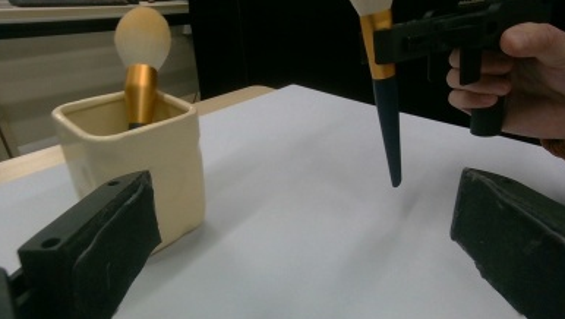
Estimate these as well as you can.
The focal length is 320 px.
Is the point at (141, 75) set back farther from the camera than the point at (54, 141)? nope
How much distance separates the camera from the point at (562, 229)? 63 mm
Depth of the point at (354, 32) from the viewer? 1003 mm
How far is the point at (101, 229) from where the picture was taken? 66 mm
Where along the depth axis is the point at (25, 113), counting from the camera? 1214 mm
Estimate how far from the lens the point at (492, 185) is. 80 mm
